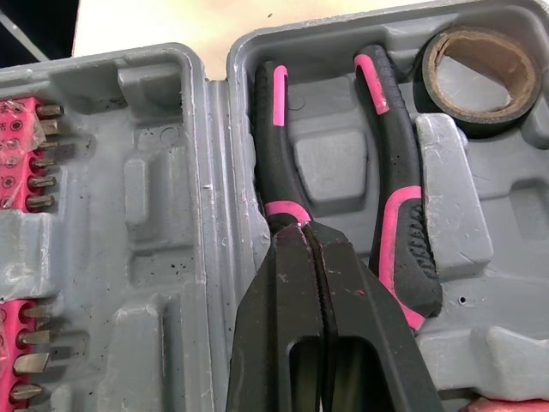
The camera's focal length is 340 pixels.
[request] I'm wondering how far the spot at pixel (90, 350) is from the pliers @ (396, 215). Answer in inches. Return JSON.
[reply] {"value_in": 4.3}
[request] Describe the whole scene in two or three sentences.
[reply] An open grey plastic tool case lies on a light-coloured surface, seen from above with dark gripper jaws reaching in from the bottom edge. The right side holds a tool with black and pink handles and a roll of dark tape, while the left side has screwdriver bits in pink holders. Several of the moulded slots in the case are empty.
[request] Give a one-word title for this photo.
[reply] Toolbox
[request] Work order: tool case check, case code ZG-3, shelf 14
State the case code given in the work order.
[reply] ZG-3
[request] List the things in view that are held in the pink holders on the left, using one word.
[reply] Bits
